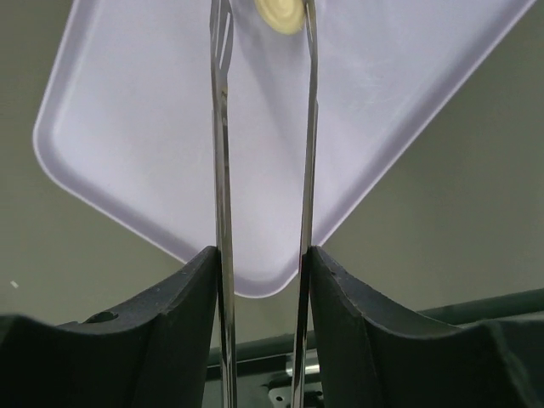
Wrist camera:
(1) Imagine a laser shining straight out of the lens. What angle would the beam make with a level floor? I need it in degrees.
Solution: About 65 deg.
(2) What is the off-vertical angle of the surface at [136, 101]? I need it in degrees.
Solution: About 89 deg.
